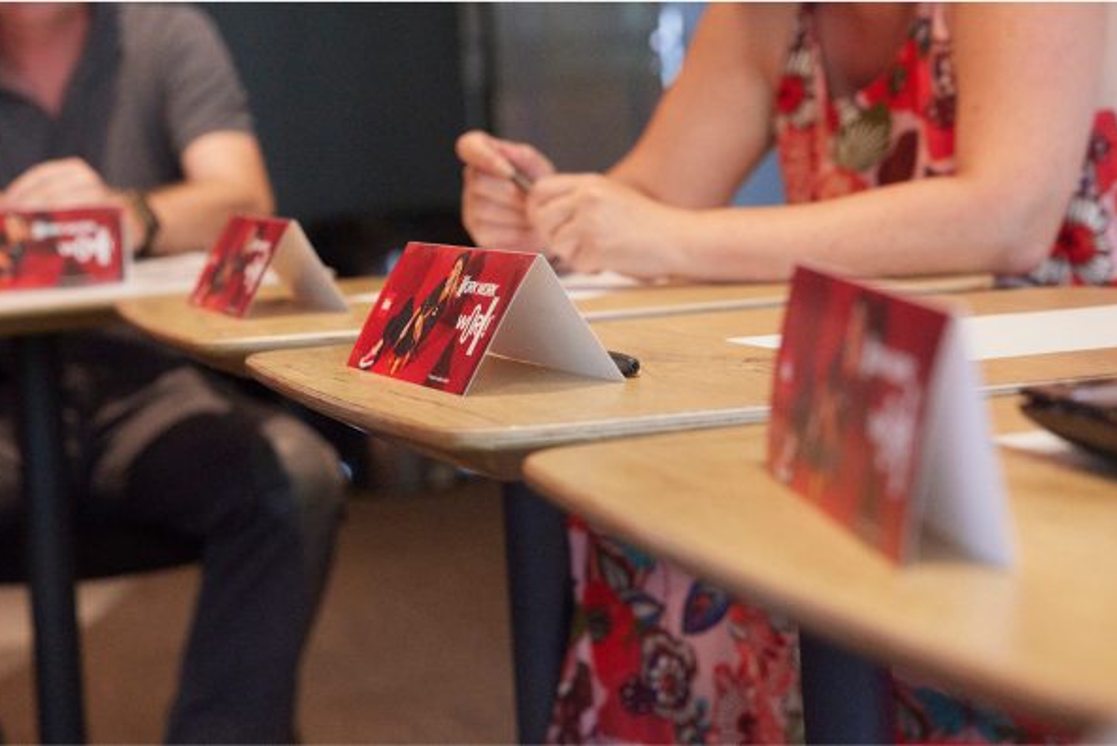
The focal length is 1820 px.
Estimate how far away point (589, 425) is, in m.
0.937
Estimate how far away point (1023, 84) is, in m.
1.306
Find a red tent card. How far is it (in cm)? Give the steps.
Position in the image: (885, 423)
Edges: (795, 276), (991, 563)
Apparent span = √((991 - 795)² + (563 - 276)²) = 348 px
Actual span ≈ 15.6 cm
Distance = focal length · actual span / apparent span = 1820 · 15.6 / 348 = 81.6 cm
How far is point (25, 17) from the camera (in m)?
2.025
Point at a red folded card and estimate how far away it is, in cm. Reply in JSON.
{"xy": [8, 252], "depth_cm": 158.0}
